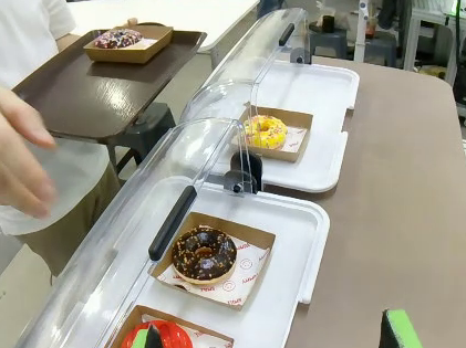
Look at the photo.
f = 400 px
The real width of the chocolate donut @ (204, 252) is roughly 3.5 in.
